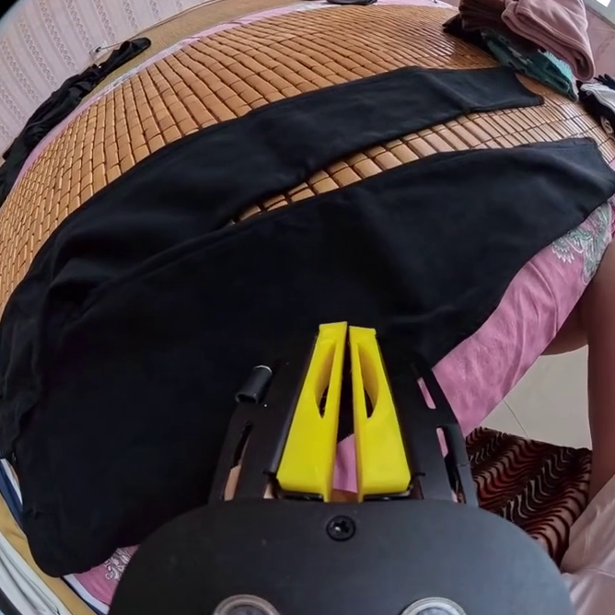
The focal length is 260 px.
how far away is the spot at pixel (277, 315) from the spot at pixel (515, 462)
I need it in m. 0.461
What's the length of the vector from the spot at pixel (563, 469) to the spot at pixel (366, 305), in m? 0.379
Please report the distance between the lens and the spot at pixel (563, 469). I need it in m. 0.196
Is the spot at pixel (157, 256) farther from the camera than the spot at pixel (515, 462)? Return a boolean. false
Guess how far the spot at pixel (192, 405) is from the lens. I need it in m. 0.193
